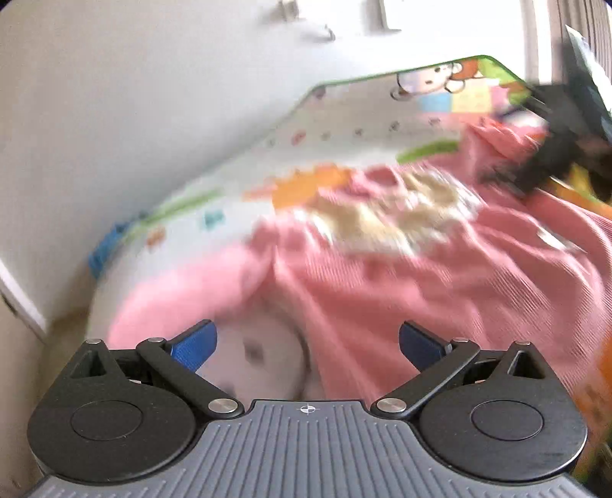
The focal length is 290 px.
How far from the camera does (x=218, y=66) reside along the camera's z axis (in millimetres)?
742

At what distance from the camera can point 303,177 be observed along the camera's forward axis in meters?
0.47

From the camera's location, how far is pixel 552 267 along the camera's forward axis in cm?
22.0

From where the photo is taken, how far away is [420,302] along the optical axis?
236mm

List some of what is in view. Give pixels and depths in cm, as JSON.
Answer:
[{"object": "play mat", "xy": [344, 153], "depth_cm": 56.6}, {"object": "wall", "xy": [134, 95], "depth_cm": 68.2}]

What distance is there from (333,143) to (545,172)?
0.48 meters

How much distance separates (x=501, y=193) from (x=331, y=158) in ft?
1.11

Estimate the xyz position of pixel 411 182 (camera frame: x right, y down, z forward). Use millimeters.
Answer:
(154, -101, 398)

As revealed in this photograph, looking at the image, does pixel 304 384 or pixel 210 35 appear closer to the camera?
pixel 304 384

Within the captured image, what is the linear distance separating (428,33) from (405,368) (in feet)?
4.12

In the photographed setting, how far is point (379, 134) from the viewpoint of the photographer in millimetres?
607

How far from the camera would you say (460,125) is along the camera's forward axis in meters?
0.49

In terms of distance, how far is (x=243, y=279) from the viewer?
0.28 m

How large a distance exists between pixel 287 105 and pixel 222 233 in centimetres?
69.8

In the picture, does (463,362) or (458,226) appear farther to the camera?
(458,226)

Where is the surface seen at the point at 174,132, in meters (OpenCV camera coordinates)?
(-0.439, -0.386, 0.807)

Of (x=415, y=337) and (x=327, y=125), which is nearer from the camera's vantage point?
(x=415, y=337)

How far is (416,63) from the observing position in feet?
3.02
